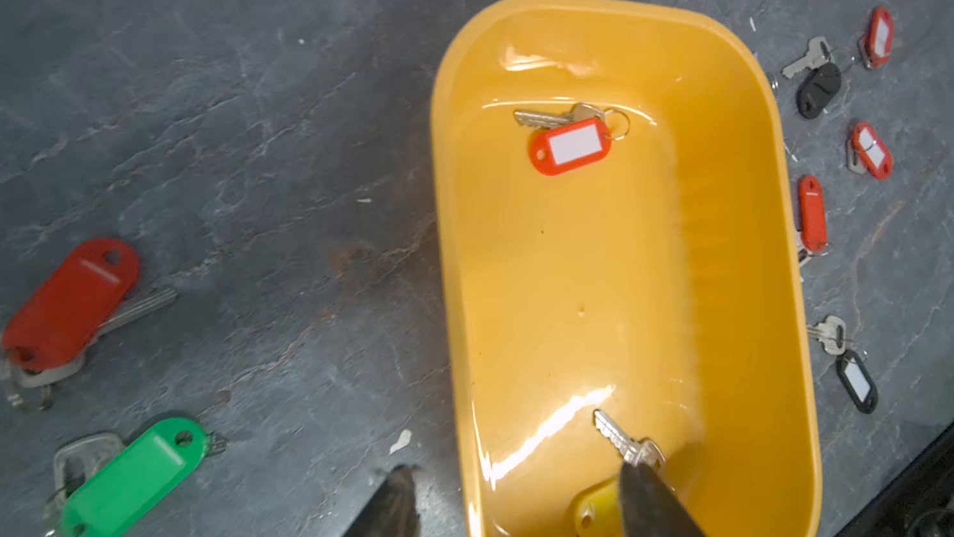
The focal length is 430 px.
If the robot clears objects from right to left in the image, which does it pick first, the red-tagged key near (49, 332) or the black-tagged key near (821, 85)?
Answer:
the black-tagged key
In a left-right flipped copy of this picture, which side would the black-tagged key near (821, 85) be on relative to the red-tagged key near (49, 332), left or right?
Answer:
left
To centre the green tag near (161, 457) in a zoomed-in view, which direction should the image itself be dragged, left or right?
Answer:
right
